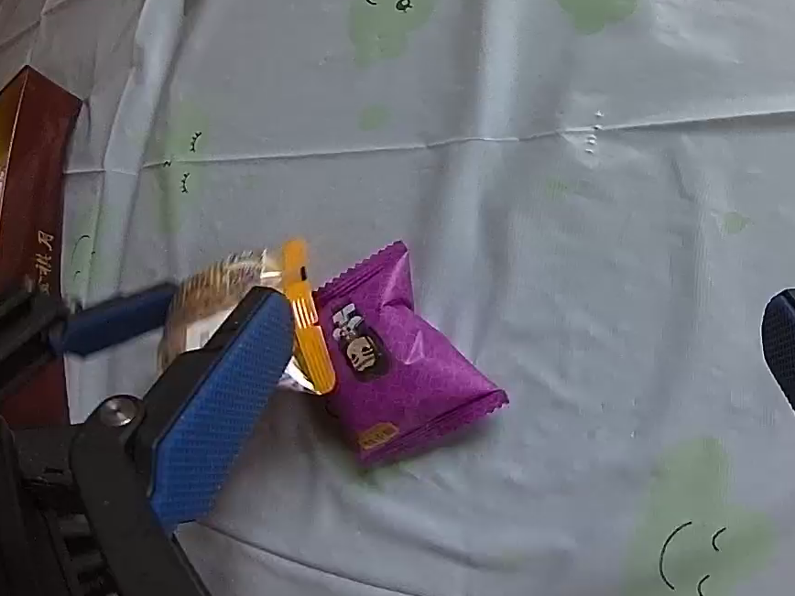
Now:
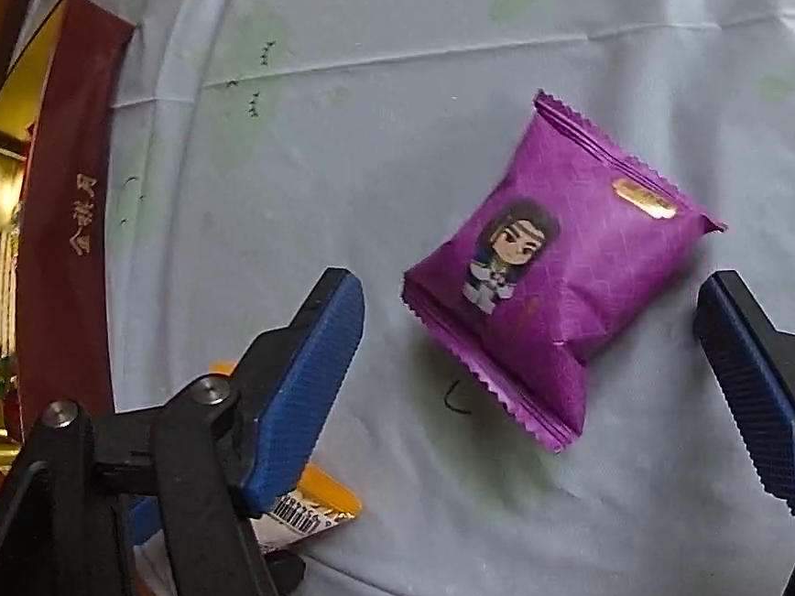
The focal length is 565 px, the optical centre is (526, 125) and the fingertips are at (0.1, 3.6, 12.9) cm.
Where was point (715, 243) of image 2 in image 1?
[509, 302]
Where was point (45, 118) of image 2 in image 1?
[10, 179]
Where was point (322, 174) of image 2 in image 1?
[237, 243]
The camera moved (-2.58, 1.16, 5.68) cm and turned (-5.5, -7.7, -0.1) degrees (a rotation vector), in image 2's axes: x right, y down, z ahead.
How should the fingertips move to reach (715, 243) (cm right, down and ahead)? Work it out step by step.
Match in image 1: (509, 302)
Lens distortion: too large to triangulate
Depth by eye ≈ 12.2 cm
Right of the camera ≈ 4.3 cm
Down from the camera ≈ 2.7 cm
From the fingertips = (right, down, depth) - fingertips = (4.3, 2.7, 12.2) - (0.1, 3.6, 12.9) = (4.2, -0.9, -0.7) cm
Between the fingers? maybe
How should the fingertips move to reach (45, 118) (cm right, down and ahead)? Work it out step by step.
Match in image 1: (10, 179)
Lens distortion: too large to triangulate
Depth by eye ≈ 20.5 cm
Right of the camera ≈ -24.1 cm
Down from the camera ≈ -0.4 cm
From the fingertips = (right, down, depth) - fingertips = (-24.1, -0.4, 20.5) - (0.1, 3.6, 12.9) = (-24.2, -4.0, 7.6) cm
Between the fingers? no
